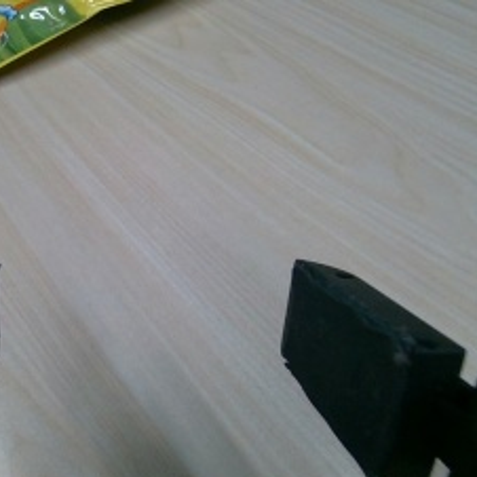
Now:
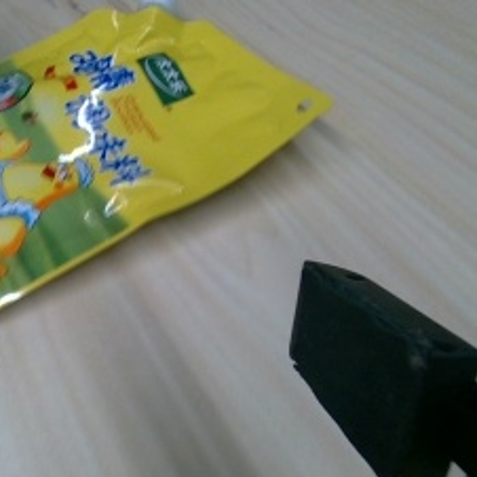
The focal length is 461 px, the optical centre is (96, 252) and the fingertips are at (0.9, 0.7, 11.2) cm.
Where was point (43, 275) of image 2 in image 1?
[21, 51]
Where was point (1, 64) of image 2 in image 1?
out of view
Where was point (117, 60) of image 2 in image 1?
out of view
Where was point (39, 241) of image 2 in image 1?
[17, 29]
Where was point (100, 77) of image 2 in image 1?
out of view
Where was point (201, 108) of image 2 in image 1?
out of view
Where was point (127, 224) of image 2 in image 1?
[82, 16]
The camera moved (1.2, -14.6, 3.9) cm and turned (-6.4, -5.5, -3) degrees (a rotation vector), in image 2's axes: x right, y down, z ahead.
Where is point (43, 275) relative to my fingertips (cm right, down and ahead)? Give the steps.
Match in image 1: (21, 51)
Lens distortion: small
Corrected for the turn = (21, 51) rotated by (6.4, 5.5, 3) degrees = (75, -14)
Disparity in y = -14 − 275 = -289 px
Pixels from centre = -14 − 252 = -266 px
Depth = (focal length × move down − pixels from centre × move ahead) ÷ disparity = (461 × (-14.6) − (-266) × 3.9) ÷ (-289) = (-6730.6 − (-1037.4)) ÷ (-289) = -5693.2 ÷ (-289) = 19.7 cm
Right of the camera = (x − centre x) × depth ÷ focal length = (43 − 96) × 19.7 ÷ 461 = -2.3 cm
Down from the camera = (y − centre y) × depth ÷ focal length = (275 − 252) × 19.7 ÷ 461 = 1.0 cm
Offset = (right, down, depth) − fingertips = (-2.3, 1.0, 19.7) − (0.9, 0.7, 11.2) = (-3.2, 0.3, 8.5) cm
Between the fingers? no
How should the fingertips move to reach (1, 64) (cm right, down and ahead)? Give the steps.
Match in image 1: out of view, so can't triangulate
Estimated depth ≈ 27.3 cm
Right of the camera ≈ -5.7 cm
Down from the camera ≈ -11.3 cm
Offset = (right, down, depth) − fingertips = (-5.7, -11.3, 27.3) − (0.9, 0.7, 11.2) = (-6.6, -12.0, 16.1) cm
Between the fingers? no
